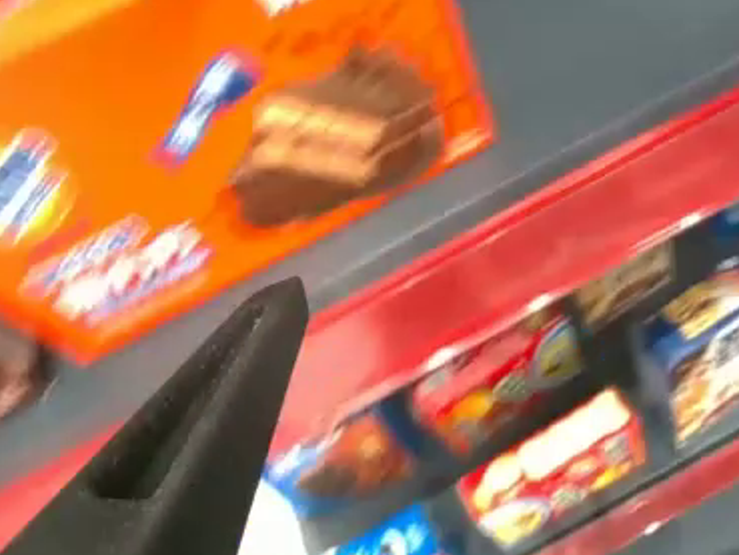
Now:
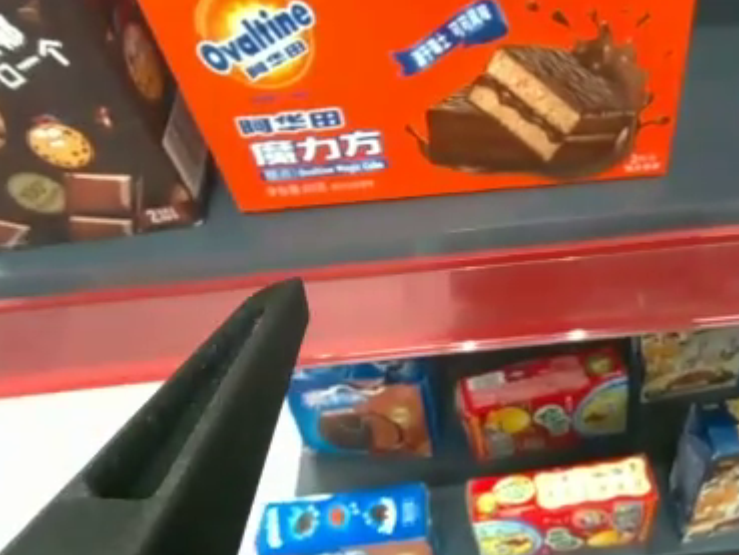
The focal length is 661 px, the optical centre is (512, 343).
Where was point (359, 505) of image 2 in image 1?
[365, 551]
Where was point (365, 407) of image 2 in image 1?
[333, 456]
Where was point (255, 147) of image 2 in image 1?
[61, 301]
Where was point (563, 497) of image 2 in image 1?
[551, 461]
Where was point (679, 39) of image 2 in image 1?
[438, 12]
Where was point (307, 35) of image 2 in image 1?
[50, 167]
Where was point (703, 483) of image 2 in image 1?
[672, 392]
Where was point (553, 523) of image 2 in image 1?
[552, 487]
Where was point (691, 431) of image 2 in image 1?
[641, 351]
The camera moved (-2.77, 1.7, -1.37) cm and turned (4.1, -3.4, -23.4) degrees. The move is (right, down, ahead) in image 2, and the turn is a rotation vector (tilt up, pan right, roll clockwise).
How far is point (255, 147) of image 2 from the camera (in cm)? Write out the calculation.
In image 1: (61, 301)
Lens distortion: small
Without the rotation = (61, 301) rotated by (-4.1, 3.4, 23.4) degrees = (161, 188)
Parallax in x = 161 - 255 = -94 px
Pixels from centre = 161 - 512 = -351 px
Depth = (focal length × move right - pixels from centre × move ahead) / parallax = (661 × (-2.77) - (-351) × (-1.37)) / (-94) = (-1830.97 - 480.87) / (-94) = -2311.84 / (-94) = 24.6 cm
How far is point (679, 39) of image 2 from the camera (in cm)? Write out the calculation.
In image 1: (438, 12)
Lens distortion: small
Without the rotation = (438, 12) rotated by (-4.1, 3.4, 23.4) degrees = (602, 73)
Parallax in x = 602 - 679 = -77 px
Pixels from centre = 602 - 512 = 90 px
Depth = (focal length × move right - pixels from centre × move ahead) / parallax = (661 × (-2.77) - 90 × (-1.37)) / (-77) = (-1830.97 - (-123.3)) / (-77) = -1707.67 / (-77) = 22.2 cm
